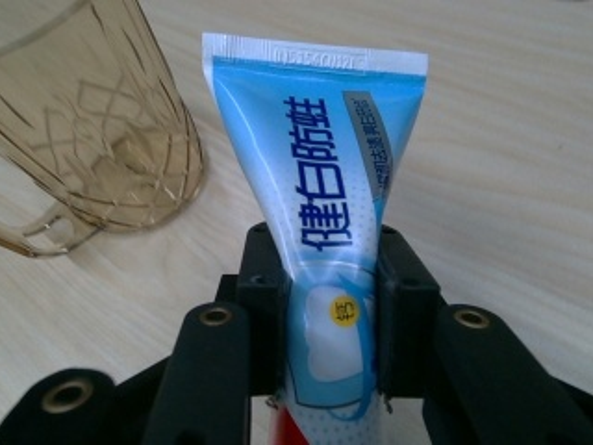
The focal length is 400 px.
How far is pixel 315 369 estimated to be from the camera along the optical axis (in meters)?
0.08

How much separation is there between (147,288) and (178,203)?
0.04 m

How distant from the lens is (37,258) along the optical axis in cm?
19.2

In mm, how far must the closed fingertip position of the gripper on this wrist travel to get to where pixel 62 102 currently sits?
88

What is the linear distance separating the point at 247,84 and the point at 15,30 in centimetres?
11.2

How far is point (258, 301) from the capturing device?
0.249ft

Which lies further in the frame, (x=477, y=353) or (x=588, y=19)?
(x=588, y=19)

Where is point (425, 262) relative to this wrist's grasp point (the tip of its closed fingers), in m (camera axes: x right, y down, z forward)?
(0.048, 0.010, 0.055)

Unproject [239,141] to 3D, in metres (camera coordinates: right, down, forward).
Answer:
(-0.013, -0.018, 0.090)

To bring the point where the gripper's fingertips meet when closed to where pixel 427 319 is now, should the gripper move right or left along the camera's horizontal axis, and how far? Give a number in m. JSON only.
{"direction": "right", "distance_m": 0.020}

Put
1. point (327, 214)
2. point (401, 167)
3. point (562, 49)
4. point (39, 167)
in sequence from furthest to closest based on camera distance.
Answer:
point (562, 49) → point (401, 167) → point (39, 167) → point (327, 214)

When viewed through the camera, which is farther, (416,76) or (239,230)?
(239,230)

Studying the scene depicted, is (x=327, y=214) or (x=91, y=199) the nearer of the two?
(x=327, y=214)

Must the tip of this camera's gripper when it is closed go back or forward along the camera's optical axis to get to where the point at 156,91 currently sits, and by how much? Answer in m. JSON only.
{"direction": "forward", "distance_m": 0.036}

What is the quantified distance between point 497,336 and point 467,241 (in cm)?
11.1

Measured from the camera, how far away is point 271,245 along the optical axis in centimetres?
9.2

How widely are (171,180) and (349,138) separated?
0.369 ft

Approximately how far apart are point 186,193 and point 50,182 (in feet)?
0.19

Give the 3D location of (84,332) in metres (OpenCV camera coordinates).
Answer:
(-0.092, 0.048, 0.171)

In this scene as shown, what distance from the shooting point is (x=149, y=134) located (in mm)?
155

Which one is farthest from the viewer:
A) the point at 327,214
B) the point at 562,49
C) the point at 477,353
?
the point at 562,49

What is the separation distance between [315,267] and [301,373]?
21 millimetres

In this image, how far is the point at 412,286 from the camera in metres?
0.07

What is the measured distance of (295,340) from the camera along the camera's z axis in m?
0.08

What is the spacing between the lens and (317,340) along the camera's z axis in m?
0.08

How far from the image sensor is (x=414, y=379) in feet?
0.26

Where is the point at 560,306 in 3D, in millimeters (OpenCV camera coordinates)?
(98, 31, 153)
